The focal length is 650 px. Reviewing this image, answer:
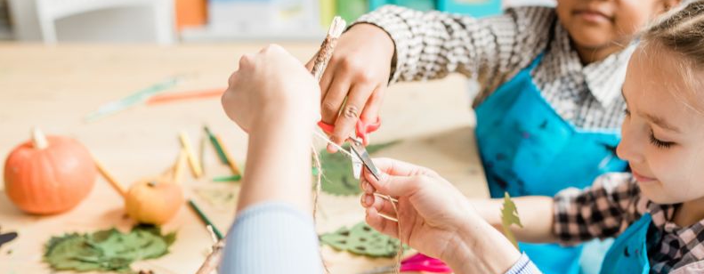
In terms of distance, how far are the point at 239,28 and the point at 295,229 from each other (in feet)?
6.89

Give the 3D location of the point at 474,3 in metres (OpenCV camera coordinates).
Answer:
(0.46, -0.50, 2.41)

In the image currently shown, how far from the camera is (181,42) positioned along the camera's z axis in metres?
2.52

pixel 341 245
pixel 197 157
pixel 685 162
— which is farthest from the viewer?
pixel 197 157

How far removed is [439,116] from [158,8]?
4.94ft

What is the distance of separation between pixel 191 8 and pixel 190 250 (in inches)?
71.2

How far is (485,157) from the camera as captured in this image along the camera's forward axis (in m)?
1.20

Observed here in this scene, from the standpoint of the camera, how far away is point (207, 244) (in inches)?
34.3

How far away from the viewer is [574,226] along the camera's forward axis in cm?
97

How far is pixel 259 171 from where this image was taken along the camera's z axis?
0.52 metres

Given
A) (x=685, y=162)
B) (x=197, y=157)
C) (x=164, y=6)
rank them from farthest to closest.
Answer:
(x=164, y=6)
(x=197, y=157)
(x=685, y=162)

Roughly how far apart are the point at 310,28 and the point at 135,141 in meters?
1.43

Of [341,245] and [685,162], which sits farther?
[341,245]

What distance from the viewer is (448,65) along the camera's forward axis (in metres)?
1.08

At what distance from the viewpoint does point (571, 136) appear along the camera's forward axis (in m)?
1.09

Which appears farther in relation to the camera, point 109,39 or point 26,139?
point 109,39

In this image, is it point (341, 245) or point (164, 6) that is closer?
point (341, 245)

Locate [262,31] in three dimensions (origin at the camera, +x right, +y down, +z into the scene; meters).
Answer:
(-0.35, -0.41, 2.50)

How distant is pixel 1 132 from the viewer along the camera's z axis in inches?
47.1

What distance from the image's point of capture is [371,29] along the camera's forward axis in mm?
921

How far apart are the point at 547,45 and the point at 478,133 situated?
0.66 feet

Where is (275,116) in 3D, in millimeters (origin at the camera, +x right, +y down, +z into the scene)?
(-64, -17, 546)

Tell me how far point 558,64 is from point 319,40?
4.84ft
